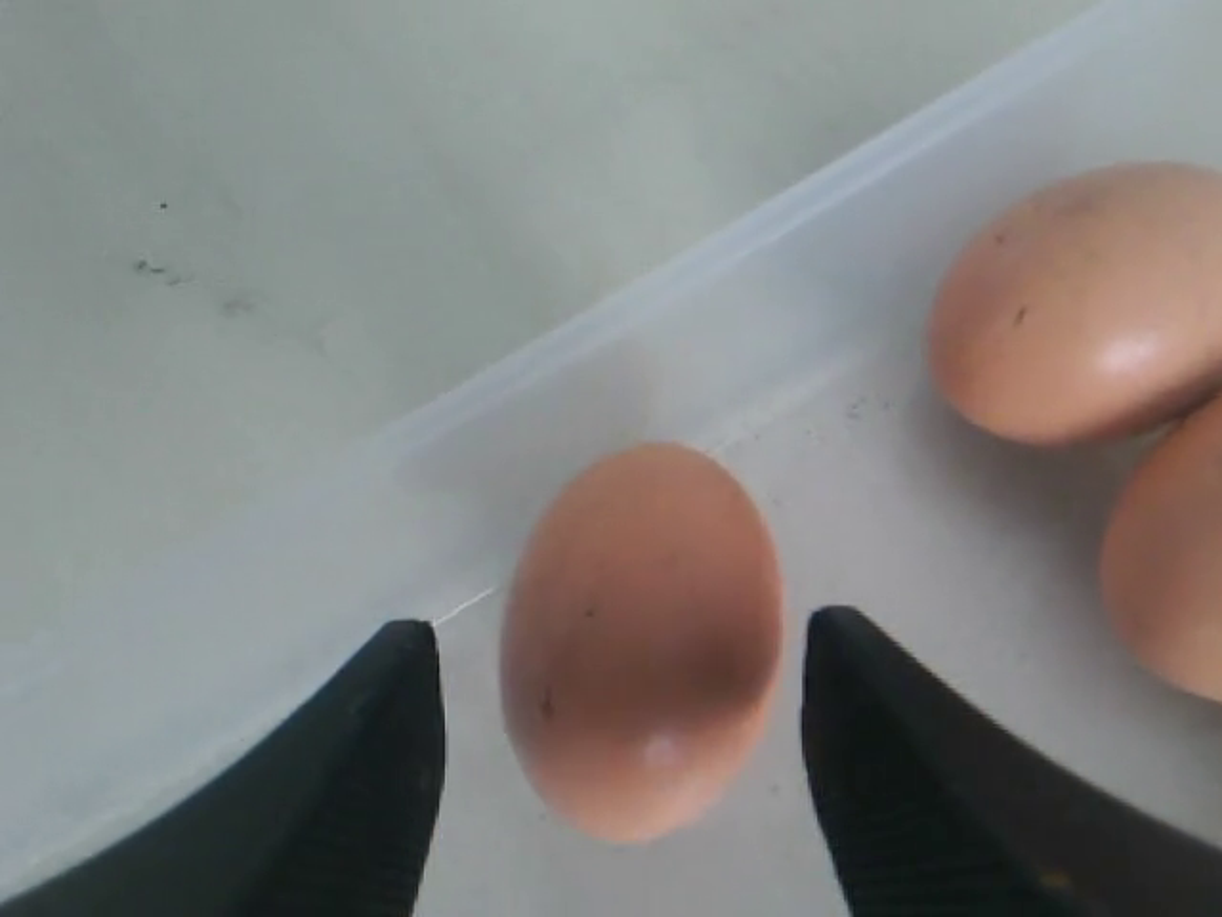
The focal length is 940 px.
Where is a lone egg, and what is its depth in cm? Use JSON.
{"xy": [638, 639], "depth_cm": 12.1}
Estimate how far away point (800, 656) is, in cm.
16.7
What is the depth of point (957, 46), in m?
0.217
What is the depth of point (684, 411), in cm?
19.0
